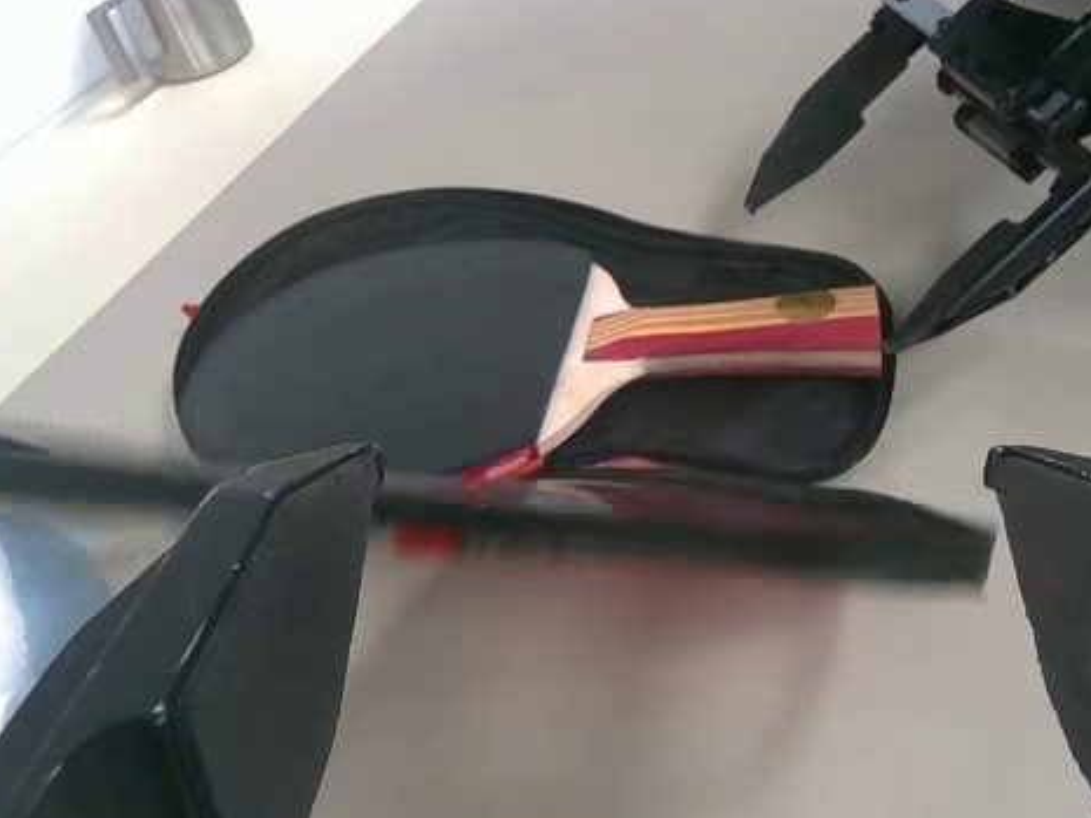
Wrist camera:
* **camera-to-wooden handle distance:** 30.1 cm
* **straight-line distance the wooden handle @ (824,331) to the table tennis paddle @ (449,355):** 13.8 cm
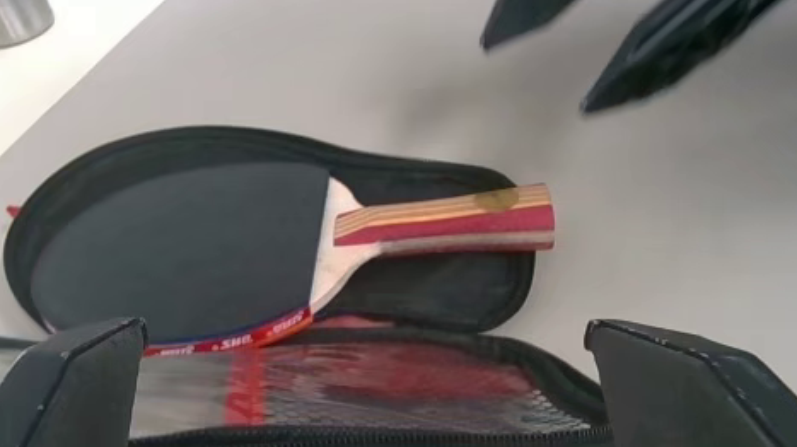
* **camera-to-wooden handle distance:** 28.5 cm
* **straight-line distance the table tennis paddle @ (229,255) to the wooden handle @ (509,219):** 13.1 cm
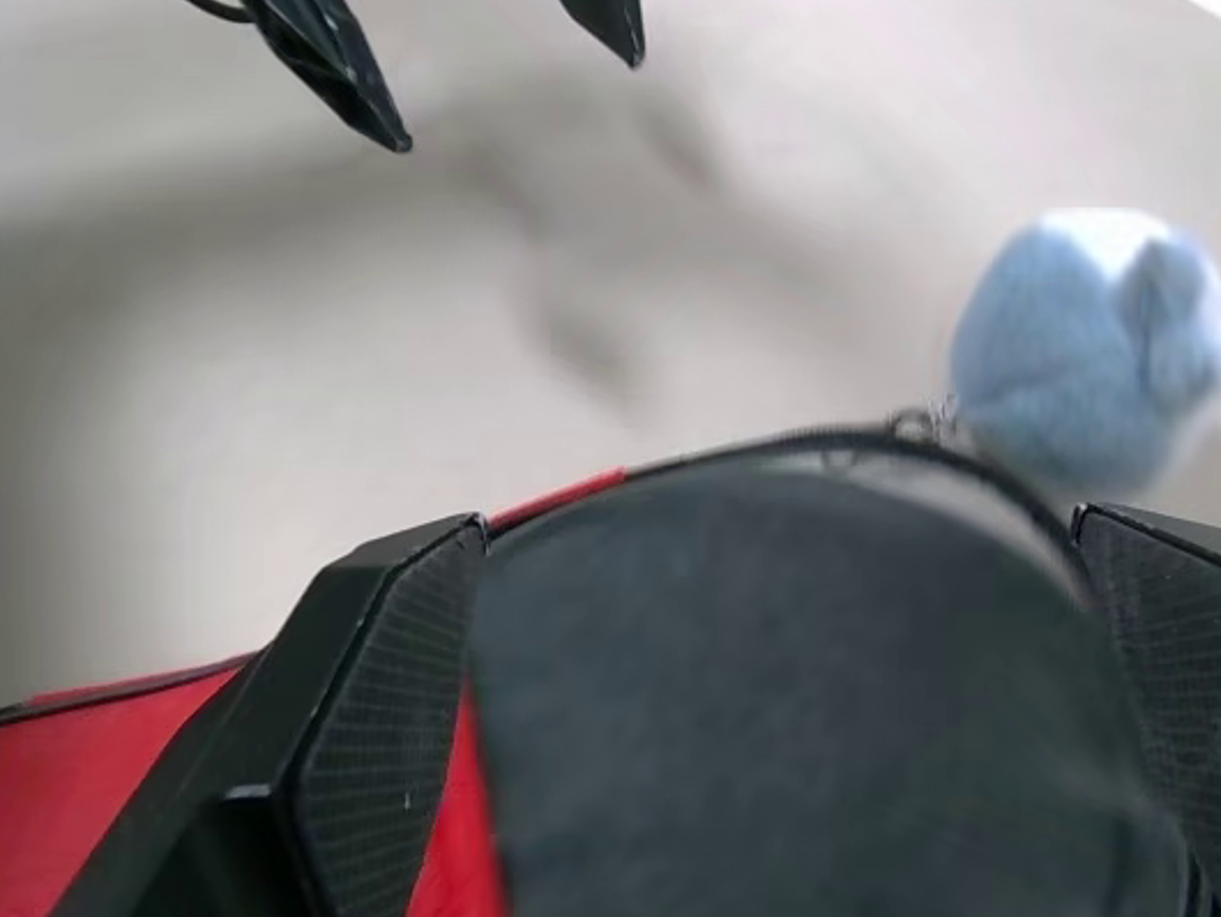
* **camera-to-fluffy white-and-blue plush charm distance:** 23.2 cm
